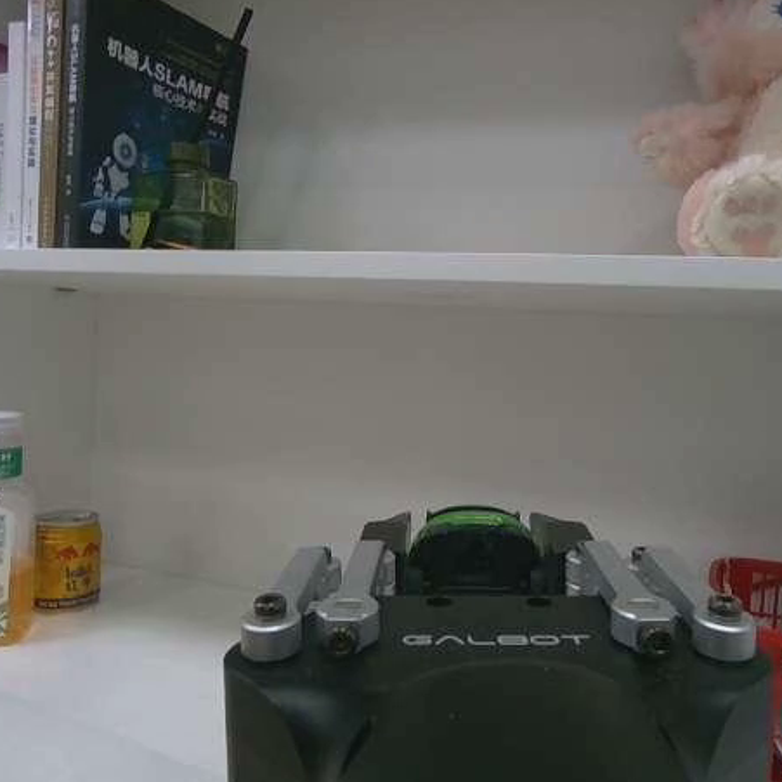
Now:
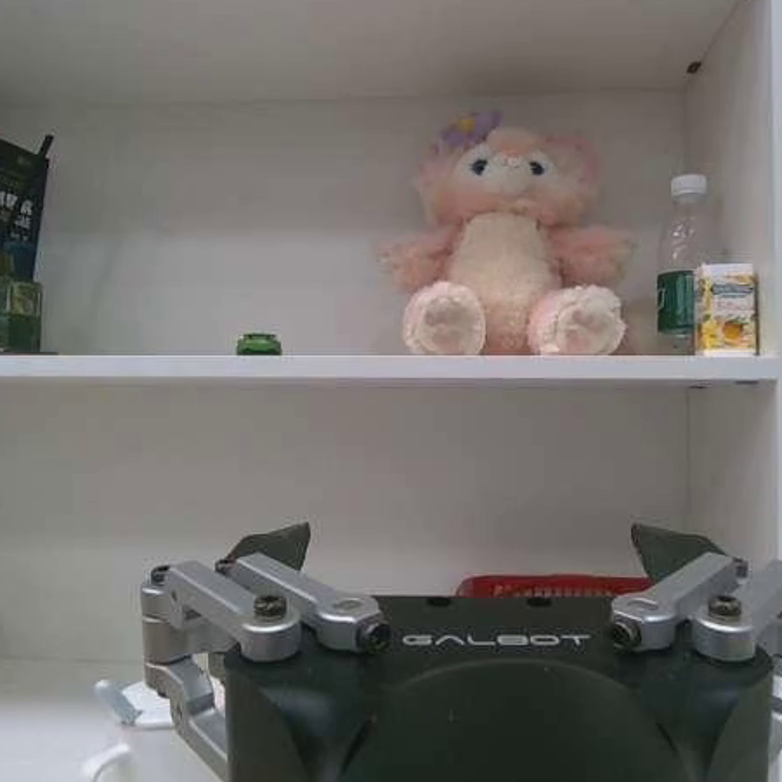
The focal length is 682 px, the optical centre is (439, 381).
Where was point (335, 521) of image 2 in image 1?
[550, 472]
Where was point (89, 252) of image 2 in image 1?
[286, 151]
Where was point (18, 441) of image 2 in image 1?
[211, 357]
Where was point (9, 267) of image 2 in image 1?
[205, 162]
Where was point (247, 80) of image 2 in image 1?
out of view
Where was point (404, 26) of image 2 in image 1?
out of view
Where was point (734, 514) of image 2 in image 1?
out of view
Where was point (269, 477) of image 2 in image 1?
[474, 415]
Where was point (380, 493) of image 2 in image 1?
[607, 443]
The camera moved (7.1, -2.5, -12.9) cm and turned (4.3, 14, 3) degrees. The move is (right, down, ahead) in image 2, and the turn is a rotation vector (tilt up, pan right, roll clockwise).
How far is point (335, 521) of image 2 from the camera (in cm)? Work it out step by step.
In image 1: (550, 472)
Lens distortion: small
Without the rotation = (550, 472) rotated by (-4.3, -14, -3) degrees = (389, 522)
Shift in x = 389 − 335 = 54 px
Pixels from centre = 389 − 439 = -50 px
Depth = (focal length × move right − pixels from centre × move ahead) / shift = (682 × 7.1 − (-50) × (-12.9)) / 54 = (4842.2 − 645) / 54 = 4197.2 / 54 = 77.7 cm
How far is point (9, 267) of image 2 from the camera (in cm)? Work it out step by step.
In image 1: (205, 162)
Lens distortion: small
Without the rotation = (205, 162) rotated by (-4.3, -14, -3) degrees = (-6, 212)
Shift in y = 212 − 267 = -55 px
Pixels from centre = 212 − 381 = -169 px
Depth = (focal length × move down − pixels from centre × move ahead) / shift = (682 × (-2.5) − (-169) × (-12.9)) / (-55) = (-1705 − 2180.1) / (-55) = -3885.1 / (-55) = 70.6 cm
